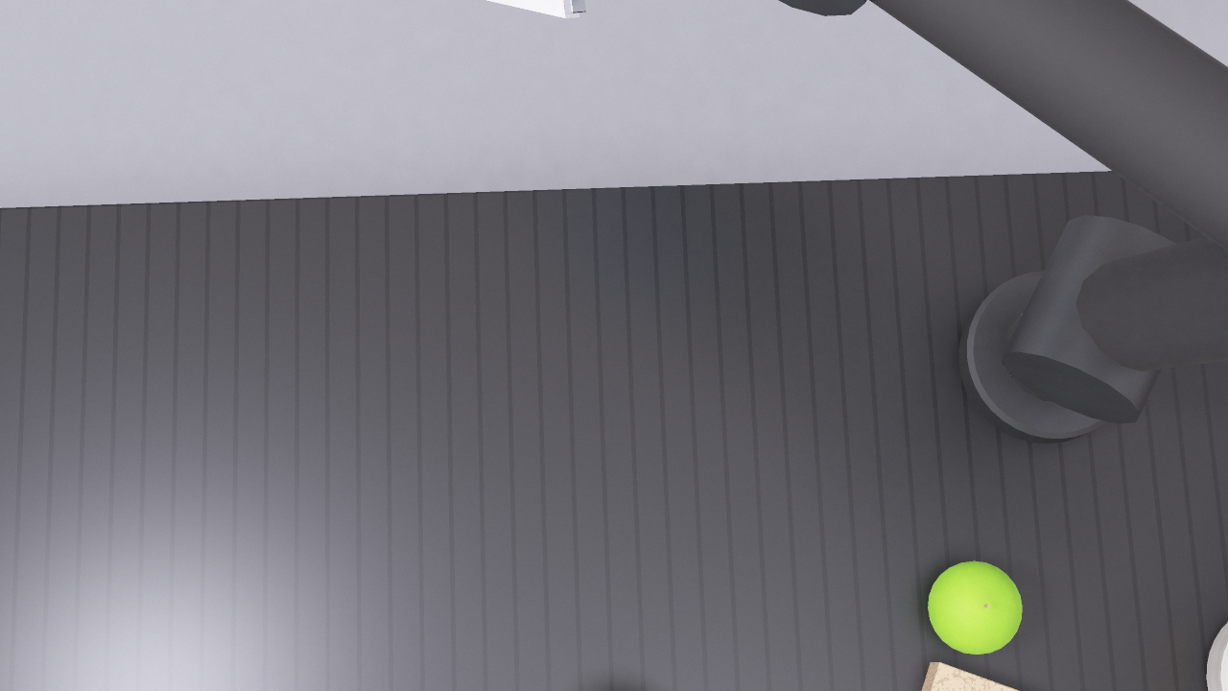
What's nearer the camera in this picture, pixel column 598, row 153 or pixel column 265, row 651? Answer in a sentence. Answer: Pixel column 265, row 651 is closer to the camera.
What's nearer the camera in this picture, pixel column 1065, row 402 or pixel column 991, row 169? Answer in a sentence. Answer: Pixel column 1065, row 402 is closer to the camera.
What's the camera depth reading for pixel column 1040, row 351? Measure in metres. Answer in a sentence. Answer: Its depth is about 1.013 m.
